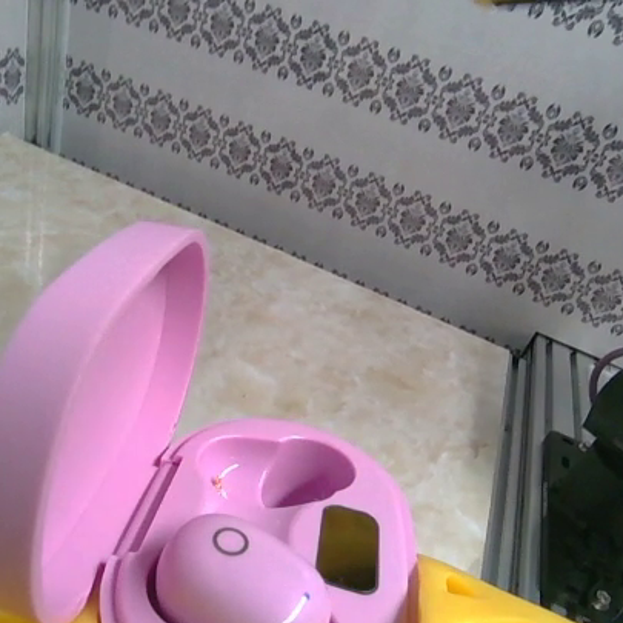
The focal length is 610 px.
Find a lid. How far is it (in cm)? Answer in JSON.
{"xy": [34, 488], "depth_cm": 5.1}
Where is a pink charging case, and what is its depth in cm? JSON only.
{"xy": [77, 488], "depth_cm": 7.7}
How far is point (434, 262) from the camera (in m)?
0.746
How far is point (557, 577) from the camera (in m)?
0.414
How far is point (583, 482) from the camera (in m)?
0.449
